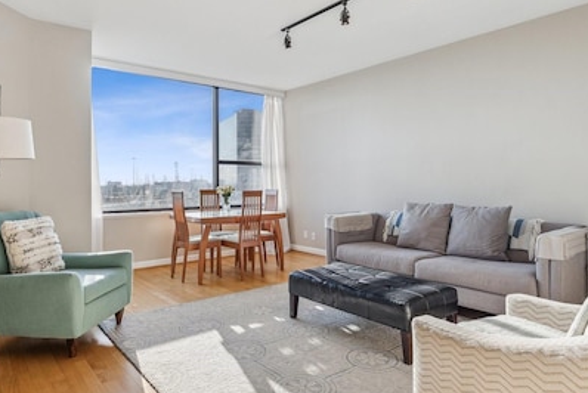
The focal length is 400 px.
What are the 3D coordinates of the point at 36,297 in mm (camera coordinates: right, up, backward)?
(-1546, -605, -2386)

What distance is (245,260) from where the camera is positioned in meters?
4.94

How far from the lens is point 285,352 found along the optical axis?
102 inches

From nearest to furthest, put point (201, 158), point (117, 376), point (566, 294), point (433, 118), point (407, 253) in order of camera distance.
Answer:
point (117, 376) → point (566, 294) → point (407, 253) → point (433, 118) → point (201, 158)

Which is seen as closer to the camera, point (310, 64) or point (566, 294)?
point (566, 294)

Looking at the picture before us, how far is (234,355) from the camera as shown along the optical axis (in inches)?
101

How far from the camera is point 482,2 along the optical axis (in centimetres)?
331

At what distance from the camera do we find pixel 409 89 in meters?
4.77

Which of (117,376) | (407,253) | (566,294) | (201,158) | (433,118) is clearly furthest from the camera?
(201,158)

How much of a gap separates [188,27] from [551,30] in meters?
3.30

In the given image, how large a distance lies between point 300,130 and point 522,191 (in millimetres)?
3332

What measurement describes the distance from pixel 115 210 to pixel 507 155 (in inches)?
177

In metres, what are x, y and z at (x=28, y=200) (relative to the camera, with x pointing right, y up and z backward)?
(-2.34, -0.03, -3.50)

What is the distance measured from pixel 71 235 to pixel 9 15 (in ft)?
6.35

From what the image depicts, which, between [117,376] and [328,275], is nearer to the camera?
[117,376]

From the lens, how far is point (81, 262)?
3048mm

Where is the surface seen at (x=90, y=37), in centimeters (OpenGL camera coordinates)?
(-196, 153, -381)

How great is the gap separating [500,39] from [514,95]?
1.91 ft

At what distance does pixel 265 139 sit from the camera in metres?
6.31

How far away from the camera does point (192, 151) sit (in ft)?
18.7

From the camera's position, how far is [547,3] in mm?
3364

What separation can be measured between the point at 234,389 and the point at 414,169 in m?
3.40

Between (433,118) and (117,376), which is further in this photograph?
(433,118)
